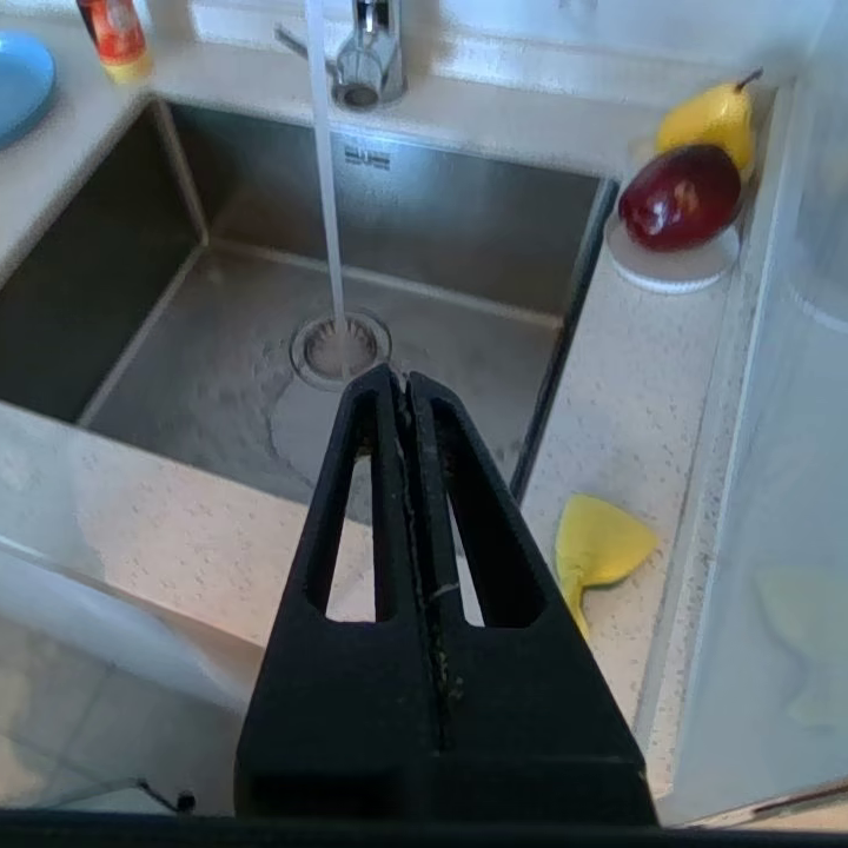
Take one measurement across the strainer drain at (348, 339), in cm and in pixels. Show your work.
True size ≈ 11.3 cm
Opposite edges: (297, 370), (380, 321)
Size in the image = √((380 − 297)² + (370 − 321)²) = 96 px
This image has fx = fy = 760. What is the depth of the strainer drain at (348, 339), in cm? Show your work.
Depth = focal length × true size ÷ size in the image = 760 × 11.3 ÷ 96 = 89.5 cm
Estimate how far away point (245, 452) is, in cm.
82.1
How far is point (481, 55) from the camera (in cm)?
72.7
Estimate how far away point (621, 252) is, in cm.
60.9
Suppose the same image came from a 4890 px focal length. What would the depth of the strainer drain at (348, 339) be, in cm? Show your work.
Depth = focal length × true size ÷ size in the image = 4890 × 11.3 ÷ 96 = 575.6 cm
